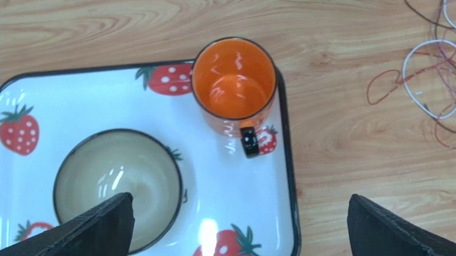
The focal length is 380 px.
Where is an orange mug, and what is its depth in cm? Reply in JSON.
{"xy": [233, 80], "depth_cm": 46.5}
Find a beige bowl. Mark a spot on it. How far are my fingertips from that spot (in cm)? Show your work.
Where the fingertips would meet: at (240, 204), depth ~ 14.9 cm
Beige bowl: at (121, 162), depth ~ 41.4 cm
Ahead = object depth - fingertip depth = 41.4 - 14.9 = 26.5 cm
Right of the fingertips ~ -13.1 cm
Down from the fingertips ~ -1.2 cm
Straight-line distance = sqrt(ahead**2 + right**2 + down**2) = sqrt(26.5**2 + (-13.1)**2 + (-1.2)**2) = 29.6 cm
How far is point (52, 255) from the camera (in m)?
0.085
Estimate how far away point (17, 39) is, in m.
0.493
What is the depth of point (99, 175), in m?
0.408
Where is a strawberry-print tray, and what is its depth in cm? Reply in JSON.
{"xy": [53, 106], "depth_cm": 47.0}
